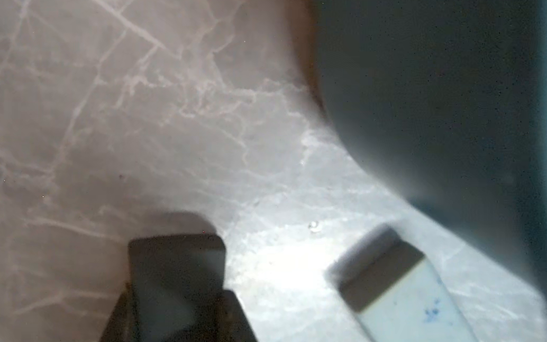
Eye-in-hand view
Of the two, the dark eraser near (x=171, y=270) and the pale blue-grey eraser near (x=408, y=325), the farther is the pale blue-grey eraser.
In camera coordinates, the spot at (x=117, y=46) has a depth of 7.8 cm.
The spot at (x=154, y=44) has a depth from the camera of 8.2 cm.
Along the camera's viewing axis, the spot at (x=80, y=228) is 8.7 cm out.
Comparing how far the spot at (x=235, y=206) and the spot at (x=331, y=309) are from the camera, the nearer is the spot at (x=235, y=206).
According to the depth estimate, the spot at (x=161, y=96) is 8.6 cm from the camera.
